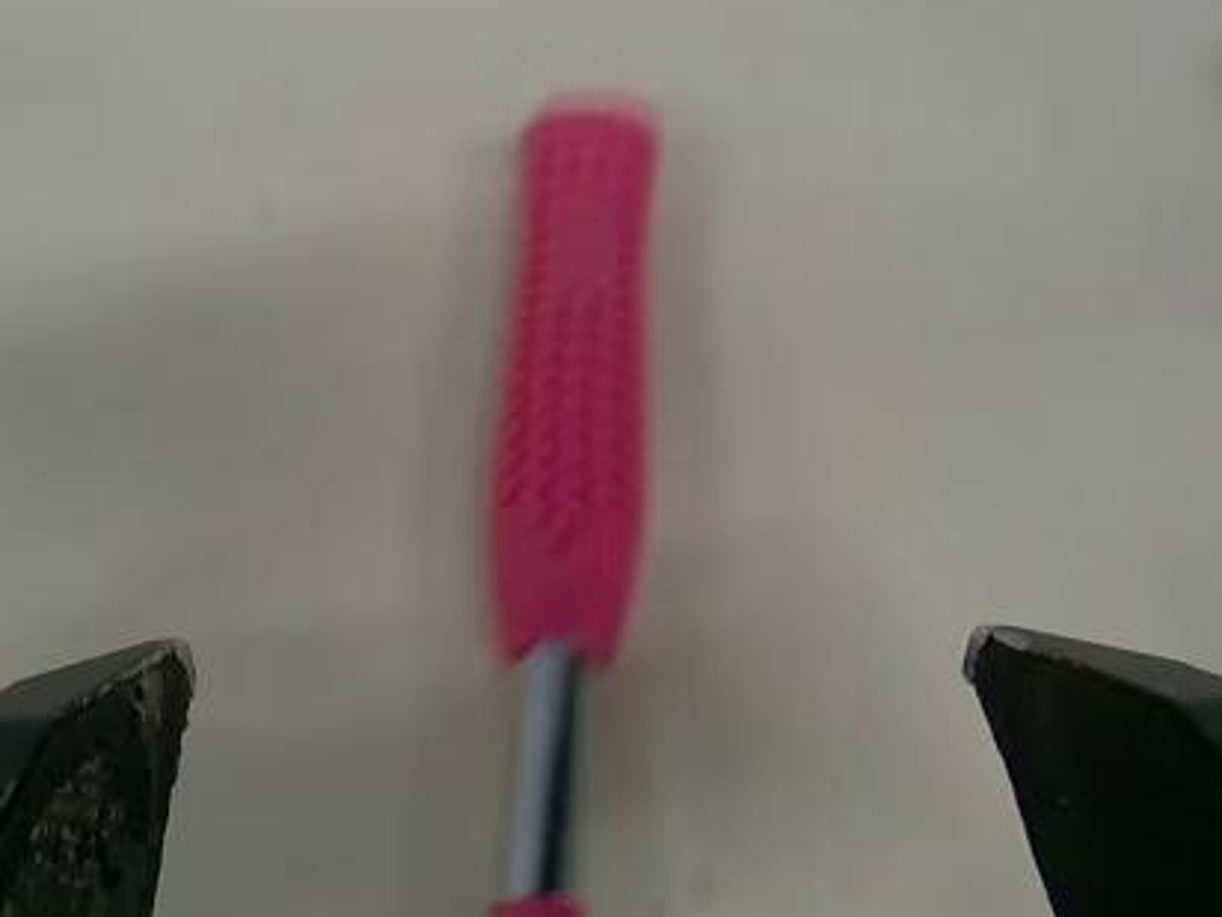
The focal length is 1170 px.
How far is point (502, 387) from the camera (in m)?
0.18
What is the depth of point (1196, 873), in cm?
7.2
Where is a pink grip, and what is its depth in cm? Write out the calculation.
Location: (570, 464)
Edge pixels: (507, 380), (643, 386)
Span in pixels = √((643 - 507)² + (386 - 380)²) = 136 px
True span ≈ 2.1 cm
Distance from the camera = focal length × true span / span in pixels = 1170 × 2.1 / 136 = 18.1 cm
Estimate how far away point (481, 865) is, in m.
0.14
